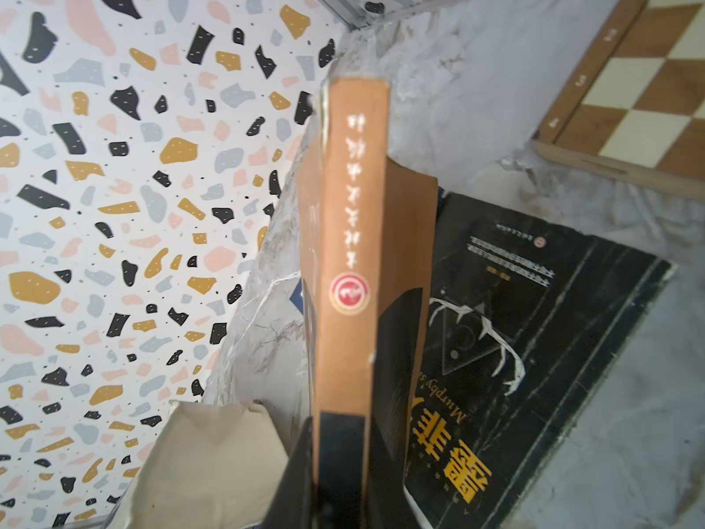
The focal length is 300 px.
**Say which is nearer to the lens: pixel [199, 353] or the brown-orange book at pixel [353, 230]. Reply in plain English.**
The brown-orange book at pixel [353, 230].

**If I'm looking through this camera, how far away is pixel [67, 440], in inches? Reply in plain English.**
The camera is 23.4 inches from pixel [67, 440].

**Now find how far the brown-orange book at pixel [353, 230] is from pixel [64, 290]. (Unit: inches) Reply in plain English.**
Roughly 26.4 inches.

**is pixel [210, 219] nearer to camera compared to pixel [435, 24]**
No

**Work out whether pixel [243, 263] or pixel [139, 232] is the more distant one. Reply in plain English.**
That would be pixel [243, 263].

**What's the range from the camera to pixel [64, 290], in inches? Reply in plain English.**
Maybe 19.6 inches.

